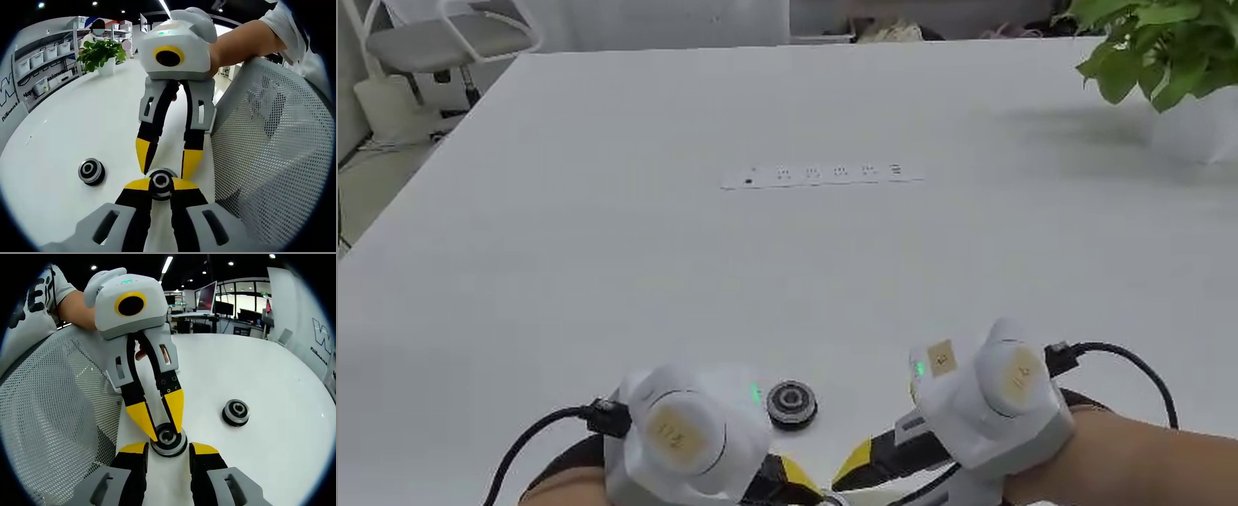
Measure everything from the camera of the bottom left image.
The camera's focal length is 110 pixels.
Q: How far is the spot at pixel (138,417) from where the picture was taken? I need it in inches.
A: Depth: 4.2in.
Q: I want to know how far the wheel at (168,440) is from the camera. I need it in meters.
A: Approximately 0.114m.
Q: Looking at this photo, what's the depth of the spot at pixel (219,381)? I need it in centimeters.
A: Estimated at 21.2cm.
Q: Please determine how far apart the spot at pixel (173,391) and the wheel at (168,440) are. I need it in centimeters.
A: Just about 5.6cm.
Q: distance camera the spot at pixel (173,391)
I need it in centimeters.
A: Somewhere near 11.4cm.
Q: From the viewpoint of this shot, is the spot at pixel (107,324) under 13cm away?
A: Yes
